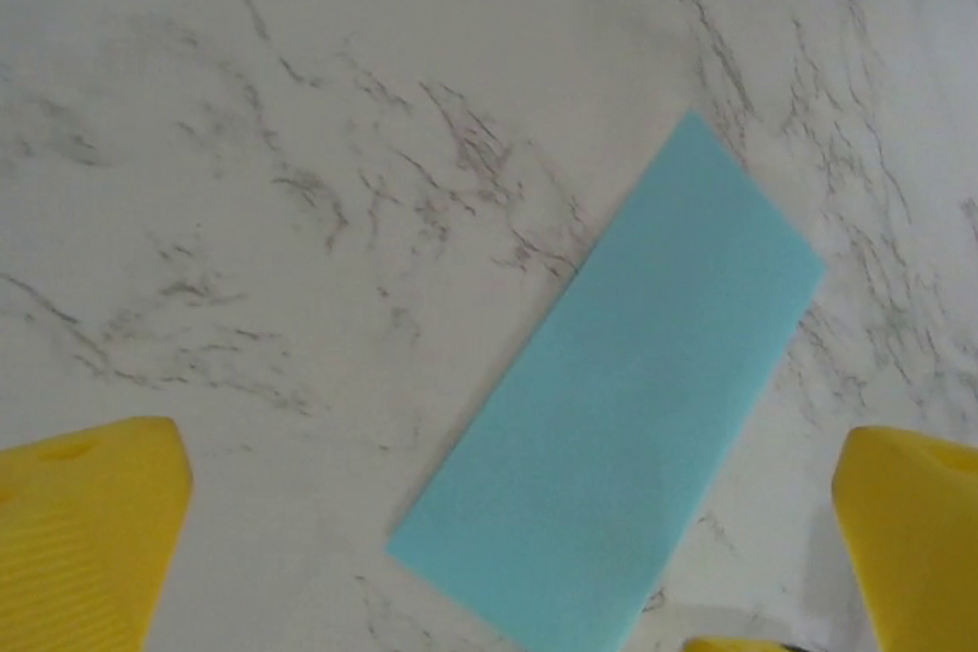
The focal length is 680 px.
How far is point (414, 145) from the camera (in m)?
0.212
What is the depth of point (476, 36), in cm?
22.4
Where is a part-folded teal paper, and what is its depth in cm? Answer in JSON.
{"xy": [550, 522], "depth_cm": 23.0}
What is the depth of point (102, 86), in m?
0.172
